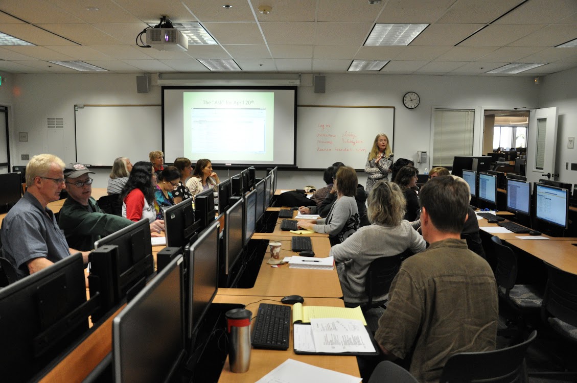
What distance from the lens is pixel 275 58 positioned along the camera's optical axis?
258 inches

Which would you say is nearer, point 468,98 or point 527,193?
point 527,193

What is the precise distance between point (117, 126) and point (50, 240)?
6510 millimetres

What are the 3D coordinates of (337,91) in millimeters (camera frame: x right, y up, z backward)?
(939, 1932, -7895)

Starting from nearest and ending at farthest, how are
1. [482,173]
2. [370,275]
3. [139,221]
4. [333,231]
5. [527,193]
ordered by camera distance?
[139,221]
[370,275]
[333,231]
[527,193]
[482,173]

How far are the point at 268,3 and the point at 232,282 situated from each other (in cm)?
276

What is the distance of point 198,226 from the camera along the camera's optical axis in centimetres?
238

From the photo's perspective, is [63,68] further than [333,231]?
Yes

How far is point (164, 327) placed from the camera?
126 centimetres

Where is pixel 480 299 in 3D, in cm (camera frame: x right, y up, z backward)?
(70, -39, -148)

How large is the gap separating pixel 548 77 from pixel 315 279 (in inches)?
291

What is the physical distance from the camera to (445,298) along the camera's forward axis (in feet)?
4.77

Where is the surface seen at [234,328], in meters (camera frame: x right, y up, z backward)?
(-0.20, -0.50, -1.49)

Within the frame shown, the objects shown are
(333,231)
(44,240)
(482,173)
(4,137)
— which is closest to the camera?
(44,240)

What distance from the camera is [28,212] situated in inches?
86.1

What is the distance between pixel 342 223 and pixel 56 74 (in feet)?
24.2

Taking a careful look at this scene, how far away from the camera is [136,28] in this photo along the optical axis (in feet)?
16.2

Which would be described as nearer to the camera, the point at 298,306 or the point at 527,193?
the point at 298,306

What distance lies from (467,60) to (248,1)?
407cm

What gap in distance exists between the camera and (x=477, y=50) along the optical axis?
5824mm

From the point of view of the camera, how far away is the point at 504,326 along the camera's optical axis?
363 centimetres

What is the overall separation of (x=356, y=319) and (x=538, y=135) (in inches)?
296

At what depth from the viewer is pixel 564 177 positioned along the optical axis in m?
7.09
